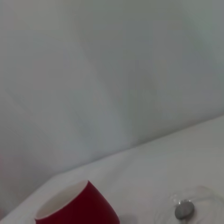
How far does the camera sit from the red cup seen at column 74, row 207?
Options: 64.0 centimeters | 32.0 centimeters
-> 32.0 centimeters
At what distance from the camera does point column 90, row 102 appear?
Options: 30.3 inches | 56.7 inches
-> 30.3 inches
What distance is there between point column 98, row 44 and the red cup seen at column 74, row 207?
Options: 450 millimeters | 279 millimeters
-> 450 millimeters
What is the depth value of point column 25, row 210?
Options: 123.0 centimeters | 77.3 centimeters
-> 77.3 centimeters
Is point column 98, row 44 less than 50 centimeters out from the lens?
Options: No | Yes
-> No
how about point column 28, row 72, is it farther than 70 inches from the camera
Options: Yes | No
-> No
